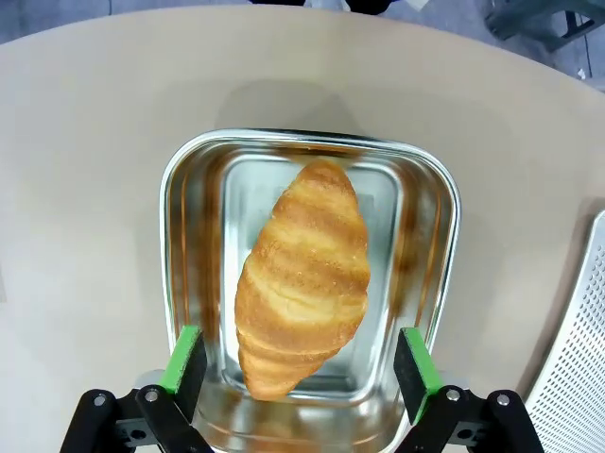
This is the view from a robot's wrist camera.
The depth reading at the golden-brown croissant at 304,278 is 15.5 cm.
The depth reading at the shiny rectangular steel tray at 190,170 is 14.8 cm.
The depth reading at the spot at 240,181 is 18.7 cm.
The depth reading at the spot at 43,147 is 18.7 cm.
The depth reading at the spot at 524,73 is 16.2 cm.
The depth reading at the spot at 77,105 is 17.9 cm.
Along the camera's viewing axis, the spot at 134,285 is 21.2 cm out.
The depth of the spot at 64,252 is 20.8 cm.
